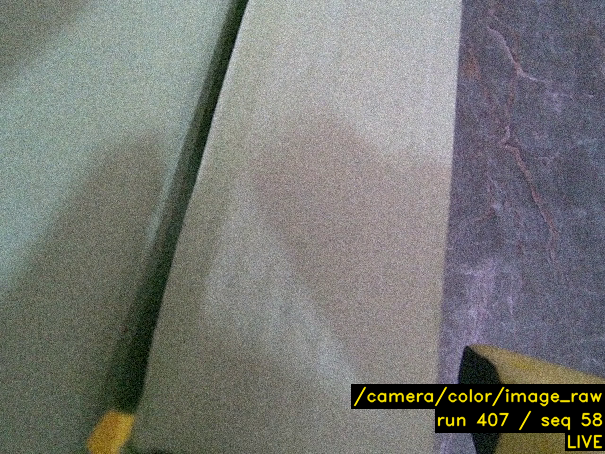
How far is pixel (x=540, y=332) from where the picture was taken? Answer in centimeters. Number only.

15.3

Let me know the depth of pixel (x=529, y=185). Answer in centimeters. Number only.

17.4

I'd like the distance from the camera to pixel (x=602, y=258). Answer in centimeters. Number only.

16.5

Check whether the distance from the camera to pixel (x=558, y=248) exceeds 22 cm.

No.

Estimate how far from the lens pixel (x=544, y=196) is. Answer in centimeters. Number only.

17.3

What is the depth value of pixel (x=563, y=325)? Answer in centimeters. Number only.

15.4

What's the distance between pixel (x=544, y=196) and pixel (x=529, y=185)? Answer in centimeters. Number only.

0.8

